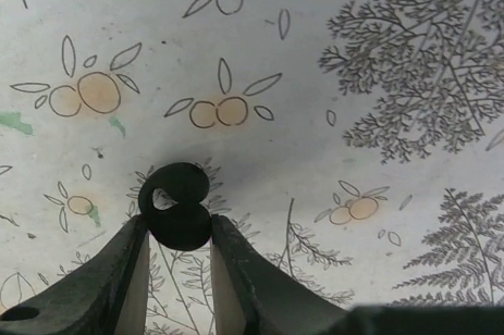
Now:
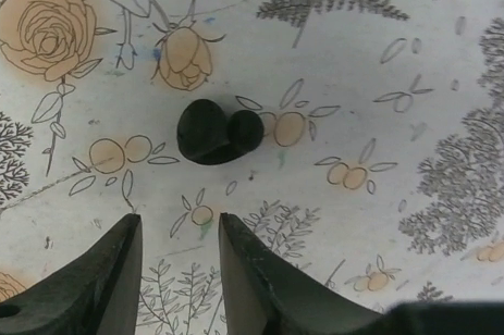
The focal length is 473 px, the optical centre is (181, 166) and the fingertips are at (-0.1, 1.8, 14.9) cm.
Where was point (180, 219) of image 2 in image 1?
[61, 214]
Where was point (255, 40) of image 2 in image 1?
out of view
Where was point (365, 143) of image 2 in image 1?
[212, 68]
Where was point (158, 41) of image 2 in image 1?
out of view
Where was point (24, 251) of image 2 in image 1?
out of view
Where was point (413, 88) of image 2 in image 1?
out of view
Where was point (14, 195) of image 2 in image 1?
out of view
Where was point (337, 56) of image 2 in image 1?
out of view
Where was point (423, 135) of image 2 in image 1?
[296, 24]
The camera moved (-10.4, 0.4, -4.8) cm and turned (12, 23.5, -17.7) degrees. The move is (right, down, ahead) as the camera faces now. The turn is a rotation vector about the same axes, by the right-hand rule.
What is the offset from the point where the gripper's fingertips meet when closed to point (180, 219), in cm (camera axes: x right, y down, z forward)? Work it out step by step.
In image 1: (61, 214)
Lens distortion: small
With the camera's turn undone = (61, 214) rotated by (-12, -23.5, 17.7) degrees = (-224, 255)
Disparity in x = -224 − 180 = -404 px
Pixels from centre = -224 − 181 = -405 px
Depth = (focal length × move right − pixels from centre × move ahead) / disparity = (473 × (-10.4) − (-405) × (-4.8)) / (-404) = (-4919.2 − 1944) / (-404) = -6863.2 / (-404) = 17.0 cm
Right of the camera = (x − centre x) × depth / focal length = (180 − 181) × 17.0 / 473 = 0.0 cm
Down from the camera = (y − centre y) × depth / focal length = (219 − 166) × 17.0 / 473 = 1.9 cm
Offset = (right, down, depth) − fingertips = (0.0, 1.9, 17.0) − (-0.1, 1.8, 14.9) = (0.1, 0.1, 2.1) cm
Between the fingers? maybe
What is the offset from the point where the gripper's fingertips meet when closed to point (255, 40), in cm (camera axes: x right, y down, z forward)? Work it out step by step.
In image 1: out of view, so can't triangulate
Estimated depth ≈ 14.1 cm
Right of the camera = (x − centre x) × depth / focal length = (255 − 181) × 14.1 / 473 = 2.2 cm
Down from the camera = (y − centre y) × depth / focal length = (40 − 166) × 14.1 / 473 = -3.8 cm
Offset = (right, down, depth) − fingertips = (2.2, -3.8, 14.1) − (-0.1, 1.8, 14.9) = (2.3, -5.6, -0.8) cm
Between the fingers? no
